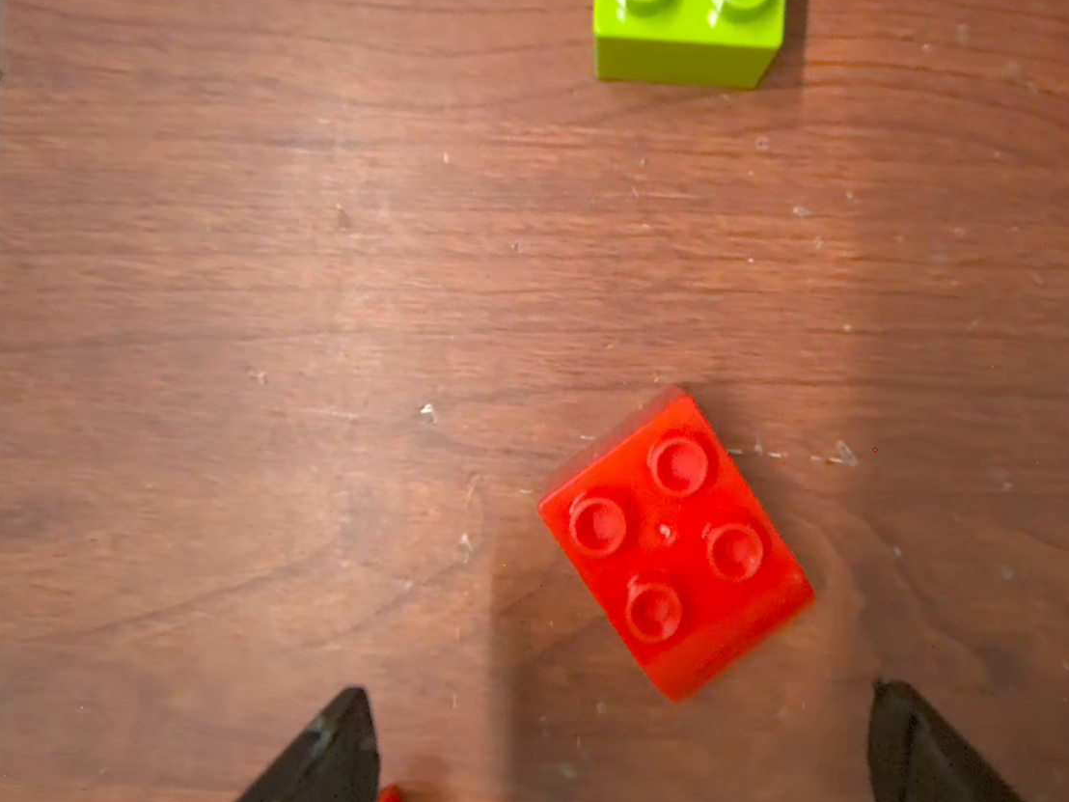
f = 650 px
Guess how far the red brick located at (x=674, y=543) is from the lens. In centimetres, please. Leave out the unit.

10.9

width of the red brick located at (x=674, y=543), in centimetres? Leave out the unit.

3.1

